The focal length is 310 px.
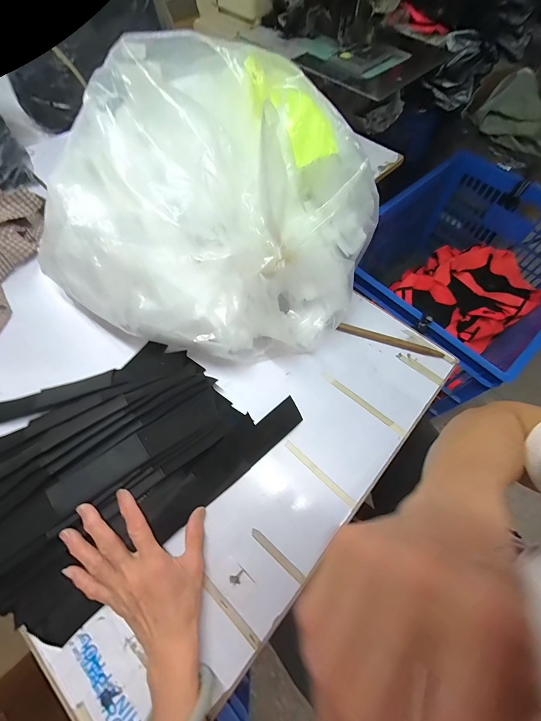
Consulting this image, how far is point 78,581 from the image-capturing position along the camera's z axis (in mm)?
317

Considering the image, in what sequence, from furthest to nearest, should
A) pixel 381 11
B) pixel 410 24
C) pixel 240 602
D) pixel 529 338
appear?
pixel 529 338
pixel 410 24
pixel 381 11
pixel 240 602

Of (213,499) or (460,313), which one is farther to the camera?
(460,313)

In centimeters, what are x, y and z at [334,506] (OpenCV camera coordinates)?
(8.0, 18.2, 38.1)

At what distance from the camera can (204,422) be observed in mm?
388

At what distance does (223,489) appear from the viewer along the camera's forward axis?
0.381 m

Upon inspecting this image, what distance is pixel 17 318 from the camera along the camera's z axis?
0.500 m

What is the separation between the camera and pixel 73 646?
316mm

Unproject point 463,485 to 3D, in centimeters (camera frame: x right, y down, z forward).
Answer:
(13.3, 8.6, 21.0)

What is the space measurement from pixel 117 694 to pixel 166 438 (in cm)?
24.5

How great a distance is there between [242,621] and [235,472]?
15.1 centimetres

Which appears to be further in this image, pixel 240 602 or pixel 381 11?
pixel 381 11

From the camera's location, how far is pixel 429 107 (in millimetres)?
1093

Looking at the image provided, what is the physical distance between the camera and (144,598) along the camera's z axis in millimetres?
299

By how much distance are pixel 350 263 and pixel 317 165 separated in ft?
0.429

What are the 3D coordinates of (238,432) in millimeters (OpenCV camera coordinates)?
(-42, 94, 397)

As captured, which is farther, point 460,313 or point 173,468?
point 460,313

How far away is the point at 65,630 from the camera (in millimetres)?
323

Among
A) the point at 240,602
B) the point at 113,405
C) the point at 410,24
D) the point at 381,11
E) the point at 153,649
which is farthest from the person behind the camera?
the point at 410,24

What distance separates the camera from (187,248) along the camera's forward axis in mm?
364

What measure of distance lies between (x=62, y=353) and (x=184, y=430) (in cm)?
26.4

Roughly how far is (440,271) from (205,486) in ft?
4.154

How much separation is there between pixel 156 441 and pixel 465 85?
1543 millimetres
